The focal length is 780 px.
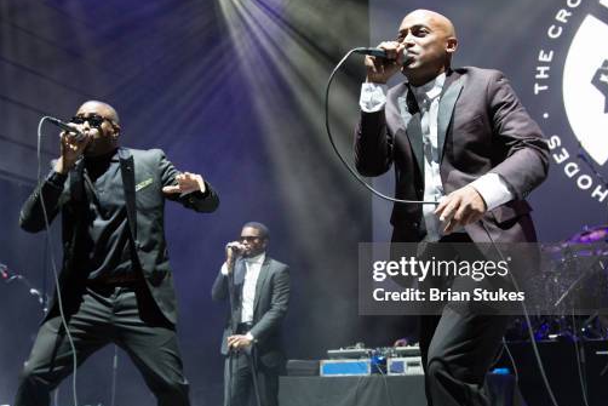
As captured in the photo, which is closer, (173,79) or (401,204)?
(401,204)

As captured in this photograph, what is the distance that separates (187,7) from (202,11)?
19cm

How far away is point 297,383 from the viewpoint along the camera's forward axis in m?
5.98

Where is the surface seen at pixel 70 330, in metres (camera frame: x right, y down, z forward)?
(-1.01, 0.55, 3.36)

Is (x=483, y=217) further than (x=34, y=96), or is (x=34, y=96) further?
(x=34, y=96)

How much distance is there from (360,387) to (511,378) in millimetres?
1072

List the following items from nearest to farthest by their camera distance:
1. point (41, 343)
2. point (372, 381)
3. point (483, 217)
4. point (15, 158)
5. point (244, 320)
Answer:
point (483, 217) < point (41, 343) < point (372, 381) < point (244, 320) < point (15, 158)

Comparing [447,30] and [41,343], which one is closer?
[447,30]

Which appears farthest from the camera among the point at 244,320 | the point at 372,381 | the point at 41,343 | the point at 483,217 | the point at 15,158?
the point at 15,158

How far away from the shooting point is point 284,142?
28.8ft

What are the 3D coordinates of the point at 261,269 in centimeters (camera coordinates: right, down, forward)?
(-39, 60, 700)

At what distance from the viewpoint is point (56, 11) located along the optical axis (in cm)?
849

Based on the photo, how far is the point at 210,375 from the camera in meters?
9.11

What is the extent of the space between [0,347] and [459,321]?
713cm

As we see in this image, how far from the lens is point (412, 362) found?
18.8ft

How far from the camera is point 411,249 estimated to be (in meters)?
2.59

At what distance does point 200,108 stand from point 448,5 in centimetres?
323

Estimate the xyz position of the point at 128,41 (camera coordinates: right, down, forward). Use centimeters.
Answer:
(-206, -189, 913)

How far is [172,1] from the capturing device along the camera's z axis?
9.10m

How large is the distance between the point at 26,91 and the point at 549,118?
535cm

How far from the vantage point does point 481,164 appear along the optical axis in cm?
256

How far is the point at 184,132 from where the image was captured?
9.30 metres

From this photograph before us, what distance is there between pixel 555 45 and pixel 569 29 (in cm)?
18
